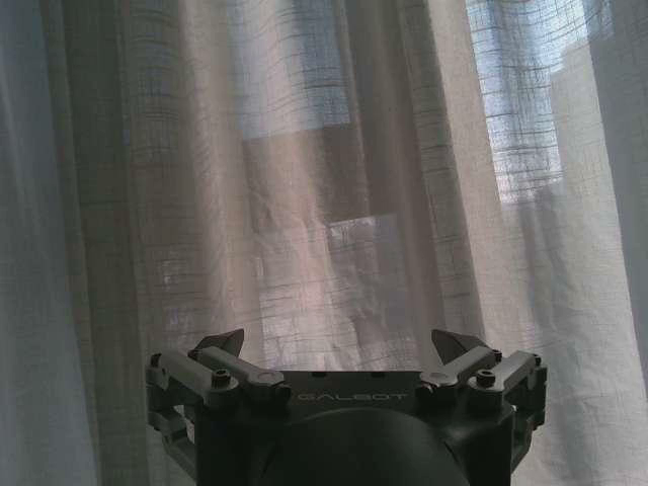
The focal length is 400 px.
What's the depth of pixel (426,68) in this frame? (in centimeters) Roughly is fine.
38 centimeters, roughly.
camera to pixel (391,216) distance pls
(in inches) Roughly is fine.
15 inches or so.
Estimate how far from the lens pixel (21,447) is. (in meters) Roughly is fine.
Around 0.34 meters.
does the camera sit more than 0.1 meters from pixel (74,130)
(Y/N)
Y
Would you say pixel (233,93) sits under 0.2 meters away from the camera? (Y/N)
N
